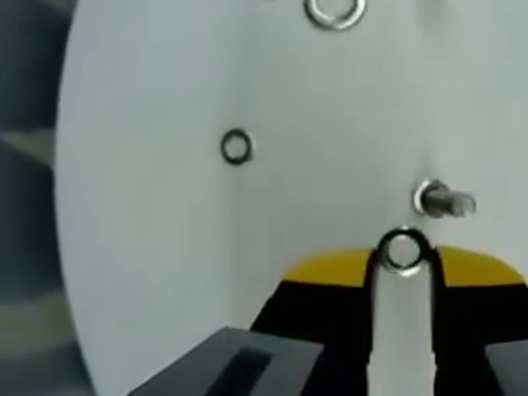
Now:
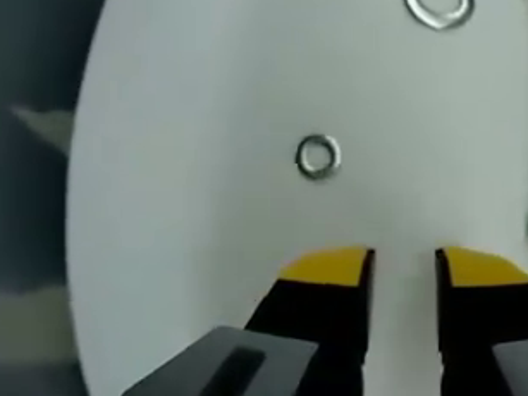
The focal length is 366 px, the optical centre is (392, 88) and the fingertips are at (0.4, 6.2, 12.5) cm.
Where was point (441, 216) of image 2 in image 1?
[339, 194]
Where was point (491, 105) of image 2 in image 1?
[380, 95]
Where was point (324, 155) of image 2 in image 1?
[242, 145]
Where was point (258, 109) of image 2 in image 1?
[190, 111]
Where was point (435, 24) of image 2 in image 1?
[333, 26]
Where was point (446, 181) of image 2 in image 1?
[340, 164]
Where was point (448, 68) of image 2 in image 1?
[345, 64]
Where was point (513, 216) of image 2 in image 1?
[399, 193]
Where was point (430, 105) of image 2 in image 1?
[327, 98]
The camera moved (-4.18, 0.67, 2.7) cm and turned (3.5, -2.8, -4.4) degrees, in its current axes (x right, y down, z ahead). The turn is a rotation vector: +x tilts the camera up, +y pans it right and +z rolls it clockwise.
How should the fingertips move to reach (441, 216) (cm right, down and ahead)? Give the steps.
In image 1: (339, 194)
Lens distortion: small
Without the rotation = (339, 194) rotated by (-3.5, 2.8, 4.4) degrees = (347, 214)
Shift in x = 347 - 441 = -94 px
Pixels from centre = 347 - 392 = -45 px
Depth = (focal length * move right - pixels from centre * move ahead) / shift = (366 * (-4.18) - (-45) * 2.7) / (-94) = (-1529.88 - (-121.5)) / (-94) = -1408.38 / (-94) = 15.0 cm
Right of the camera ≈ 2.1 cm
Down from the camera ≈ 5.5 cm
Offset = (right, down, depth) - fingertips = (2.1, 5.5, 15.0) - (0.4, 6.2, 12.5) = (1.7, -0.7, 2.5) cm
Between the fingers? no
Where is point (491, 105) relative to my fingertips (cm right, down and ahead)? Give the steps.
In image 1: (380, 95)
Lens distortion: small
Without the rotation = (380, 95) rotated by (-3.5, 2.8, 4.4) degrees = (397, 117)
Shift in x = 397 - 491 = -94 px
Pixels from centre = 397 - 392 = 5 px
Depth = (focal length * move right - pixels from centre * move ahead) / shift = (366 * (-4.18) - 5 * 2.7) / (-94) = (-1529.88 - 13.5) / (-94) = -1543.38 / (-94) = 16.4 cm
Right of the camera ≈ 4.6 cm
Down from the camera ≈ 0.8 cm
Offset = (right, down, depth) - fingertips = (4.6, 0.8, 16.4) - (0.4, 6.2, 12.5) = (4.2, -5.4, 3.9) cm
Between the fingers? no
